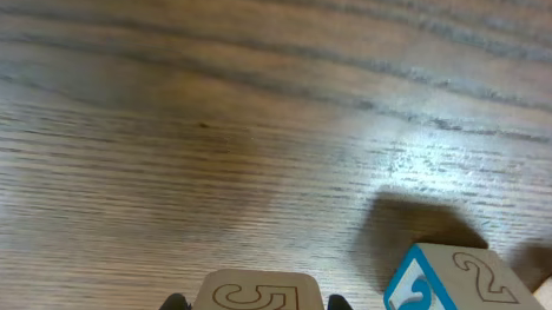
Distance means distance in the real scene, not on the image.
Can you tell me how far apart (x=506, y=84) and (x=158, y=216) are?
9.9 centimetres

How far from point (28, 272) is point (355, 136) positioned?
106mm

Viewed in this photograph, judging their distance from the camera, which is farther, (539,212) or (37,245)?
(539,212)

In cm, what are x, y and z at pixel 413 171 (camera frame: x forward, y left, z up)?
(11.1, -3.9, -0.5)

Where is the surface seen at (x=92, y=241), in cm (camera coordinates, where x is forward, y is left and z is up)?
(10.8, 5.4, -2.5)

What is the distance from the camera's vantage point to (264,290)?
0.275ft

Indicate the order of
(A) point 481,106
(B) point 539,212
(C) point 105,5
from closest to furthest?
(C) point 105,5 < (A) point 481,106 < (B) point 539,212

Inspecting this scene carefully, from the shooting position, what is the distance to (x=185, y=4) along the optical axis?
8.0 centimetres

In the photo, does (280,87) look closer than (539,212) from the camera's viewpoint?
Yes

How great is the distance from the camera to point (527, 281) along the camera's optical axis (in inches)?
5.72

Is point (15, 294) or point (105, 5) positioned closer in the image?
point (105, 5)

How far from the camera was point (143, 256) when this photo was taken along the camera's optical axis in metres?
0.114

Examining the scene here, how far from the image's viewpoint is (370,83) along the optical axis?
9.5 centimetres

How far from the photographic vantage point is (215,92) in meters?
0.091

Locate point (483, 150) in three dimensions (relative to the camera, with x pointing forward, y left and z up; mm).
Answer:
(111, -58, 1)

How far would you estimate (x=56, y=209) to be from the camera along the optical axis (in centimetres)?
10.1

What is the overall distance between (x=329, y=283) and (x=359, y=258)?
14 millimetres

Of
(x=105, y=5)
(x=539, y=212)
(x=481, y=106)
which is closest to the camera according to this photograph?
(x=105, y=5)

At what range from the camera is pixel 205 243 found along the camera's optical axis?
0.375 ft

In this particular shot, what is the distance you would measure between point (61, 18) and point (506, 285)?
0.452 ft

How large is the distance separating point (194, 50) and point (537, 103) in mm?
90

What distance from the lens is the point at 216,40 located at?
0.085 metres
